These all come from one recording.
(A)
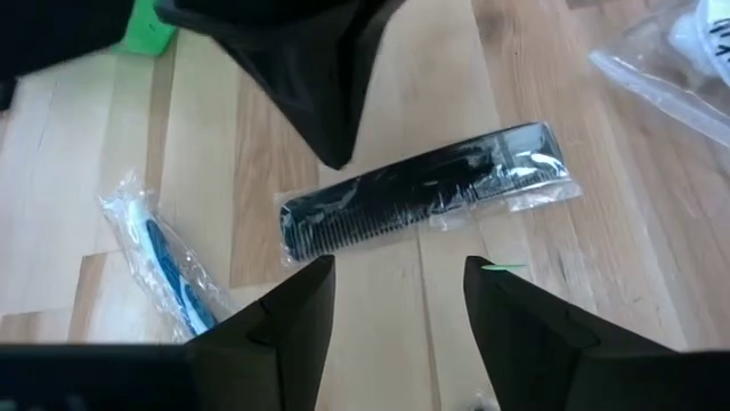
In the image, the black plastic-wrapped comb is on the right.
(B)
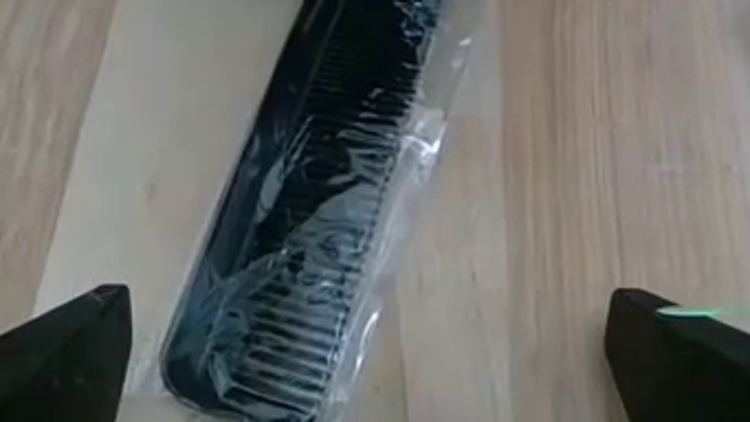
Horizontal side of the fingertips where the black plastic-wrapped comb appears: left
